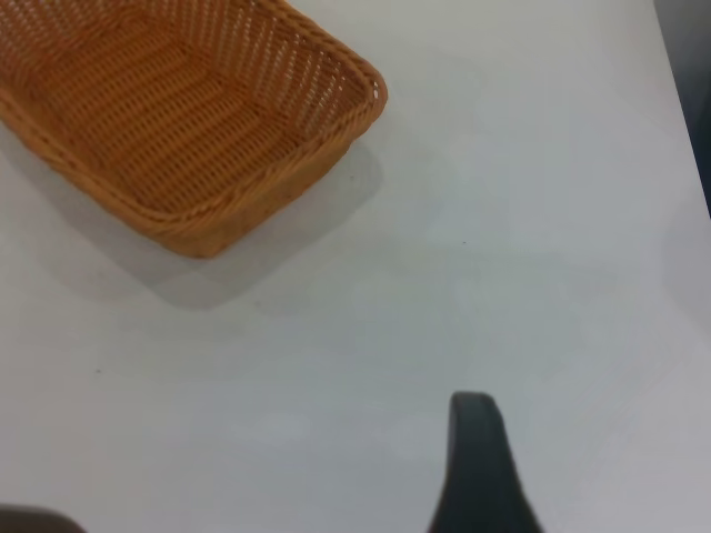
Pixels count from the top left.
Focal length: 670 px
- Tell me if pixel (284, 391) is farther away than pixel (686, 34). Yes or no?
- No.
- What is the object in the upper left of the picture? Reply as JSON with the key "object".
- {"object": "basket"}
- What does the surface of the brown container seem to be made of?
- It seems to be made of woven wicker or a wicker-like plastic.
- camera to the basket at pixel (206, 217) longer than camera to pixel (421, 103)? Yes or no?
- No.
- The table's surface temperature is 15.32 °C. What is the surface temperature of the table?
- 15.32 °C
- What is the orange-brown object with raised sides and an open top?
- It is an empty woven basket.
